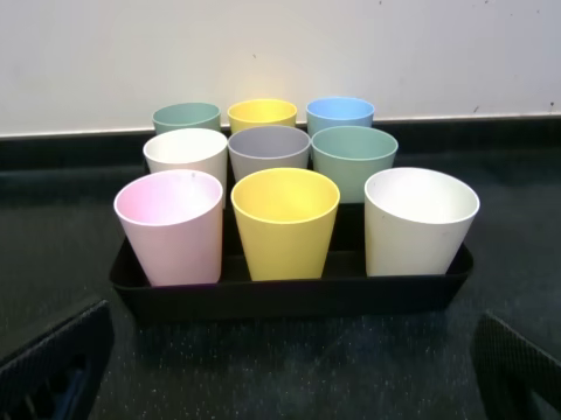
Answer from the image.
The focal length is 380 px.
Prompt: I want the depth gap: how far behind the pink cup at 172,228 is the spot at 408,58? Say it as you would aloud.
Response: Two hundred forty-six millimetres.

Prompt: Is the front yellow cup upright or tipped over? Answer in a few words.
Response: It is upright.

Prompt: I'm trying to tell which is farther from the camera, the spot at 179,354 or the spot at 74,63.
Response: The spot at 74,63.

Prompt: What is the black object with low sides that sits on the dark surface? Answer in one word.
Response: Tray

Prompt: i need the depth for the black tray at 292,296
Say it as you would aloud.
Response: Two hundred sixty-seven millimetres.

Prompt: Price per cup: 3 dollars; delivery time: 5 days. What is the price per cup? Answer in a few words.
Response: 3 dollars

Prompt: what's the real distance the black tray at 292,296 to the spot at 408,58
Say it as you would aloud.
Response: Three hundred sixty-eight millimetres.

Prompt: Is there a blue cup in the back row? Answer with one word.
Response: Yes

